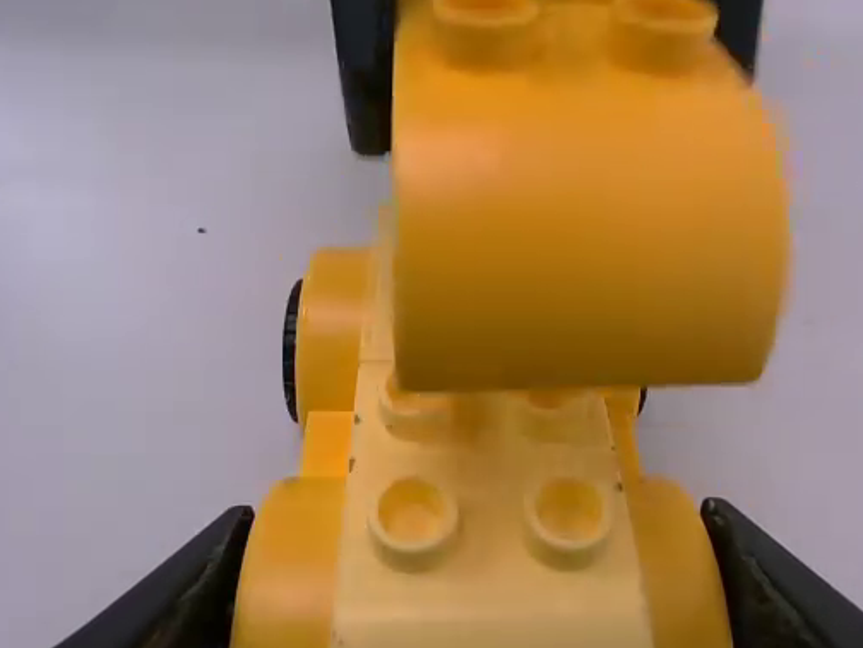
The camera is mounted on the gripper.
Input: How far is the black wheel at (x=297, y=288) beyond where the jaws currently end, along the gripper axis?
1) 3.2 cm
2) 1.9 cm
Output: 1
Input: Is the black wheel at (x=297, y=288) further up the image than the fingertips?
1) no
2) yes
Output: 2
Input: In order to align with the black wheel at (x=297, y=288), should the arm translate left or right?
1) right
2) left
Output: 2
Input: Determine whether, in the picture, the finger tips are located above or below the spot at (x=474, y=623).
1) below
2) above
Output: 2
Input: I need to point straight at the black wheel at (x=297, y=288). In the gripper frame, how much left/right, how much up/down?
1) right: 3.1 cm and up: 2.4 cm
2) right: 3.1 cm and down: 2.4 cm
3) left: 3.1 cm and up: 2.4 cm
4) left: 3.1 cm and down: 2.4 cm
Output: 3
